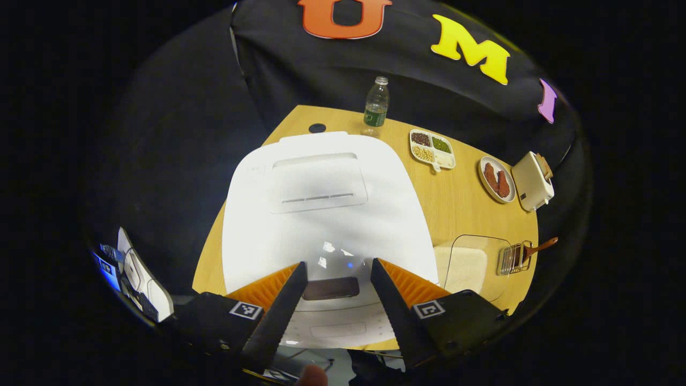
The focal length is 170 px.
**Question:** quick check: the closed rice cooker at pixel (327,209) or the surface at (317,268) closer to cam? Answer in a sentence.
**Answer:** Of the closed rice cooker at pixel (327,209) and the surface at (317,268), the shallower in depth is the surface at (317,268).

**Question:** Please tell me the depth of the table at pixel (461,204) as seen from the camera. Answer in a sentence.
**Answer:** The distance from the camera to the table at pixel (461,204) is 34.1 centimeters.

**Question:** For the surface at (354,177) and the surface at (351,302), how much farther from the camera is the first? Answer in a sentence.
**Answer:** The extra depth of the surface at (354,177) over the surface at (351,302) is 5.6 centimeters.

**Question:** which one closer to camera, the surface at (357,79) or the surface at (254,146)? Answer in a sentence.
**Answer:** Between the surface at (357,79) and the surface at (254,146), the one more in the foreground is the surface at (357,79).

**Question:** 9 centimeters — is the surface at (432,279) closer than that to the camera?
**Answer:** no

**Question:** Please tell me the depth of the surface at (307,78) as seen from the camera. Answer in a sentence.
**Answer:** From the look of it, the surface at (307,78) is 46.8 centimeters from the camera.

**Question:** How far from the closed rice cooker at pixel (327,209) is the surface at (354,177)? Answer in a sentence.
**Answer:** Going straight from the surface at (354,177) to the closed rice cooker at pixel (327,209) covers 4.8 centimeters.

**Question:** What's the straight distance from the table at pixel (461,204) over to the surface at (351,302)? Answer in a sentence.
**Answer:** As the crow flies, the table at pixel (461,204) to the surface at (351,302) is 36.5 centimeters.

